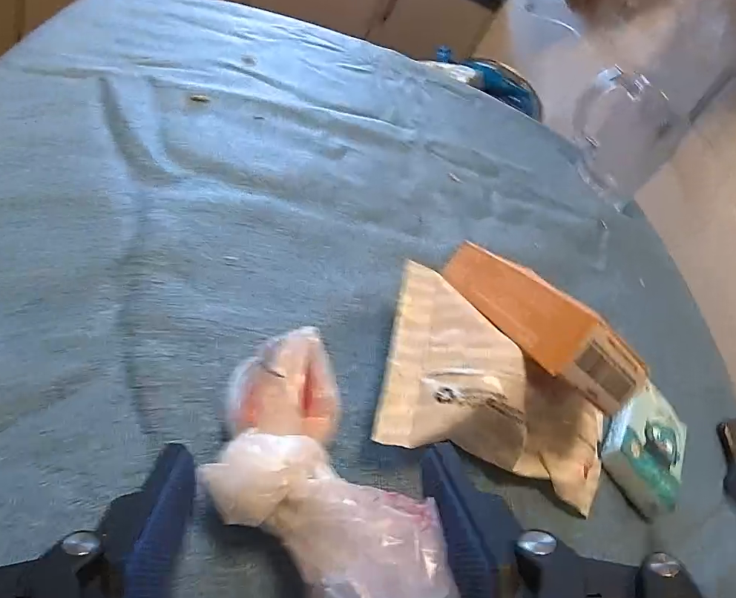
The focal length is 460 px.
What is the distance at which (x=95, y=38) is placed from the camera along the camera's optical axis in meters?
0.246

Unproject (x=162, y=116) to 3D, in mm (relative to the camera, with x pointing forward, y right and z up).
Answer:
(216, -108, 102)

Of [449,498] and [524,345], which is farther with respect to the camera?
[524,345]

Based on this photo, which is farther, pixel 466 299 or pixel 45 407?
pixel 466 299

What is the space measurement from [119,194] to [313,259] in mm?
89

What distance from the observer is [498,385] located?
0.143 metres

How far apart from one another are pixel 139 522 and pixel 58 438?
57 millimetres

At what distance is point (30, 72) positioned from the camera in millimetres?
196

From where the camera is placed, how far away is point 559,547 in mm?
71

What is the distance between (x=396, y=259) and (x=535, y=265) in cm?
11.6

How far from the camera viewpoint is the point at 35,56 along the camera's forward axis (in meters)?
0.208

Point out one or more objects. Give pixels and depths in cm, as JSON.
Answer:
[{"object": "crumpled pink plastic bag", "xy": [320, 501], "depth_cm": 9.6}]

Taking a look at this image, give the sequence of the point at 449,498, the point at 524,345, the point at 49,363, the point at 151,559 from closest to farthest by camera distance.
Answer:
the point at 151,559 → the point at 449,498 → the point at 49,363 → the point at 524,345

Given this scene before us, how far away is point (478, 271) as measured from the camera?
7.75 inches

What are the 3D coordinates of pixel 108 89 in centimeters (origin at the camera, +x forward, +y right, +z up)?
(21.3, -14.5, 12.6)

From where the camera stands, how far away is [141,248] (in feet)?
0.519

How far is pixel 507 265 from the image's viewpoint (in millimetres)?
185

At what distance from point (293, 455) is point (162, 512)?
3.4cm
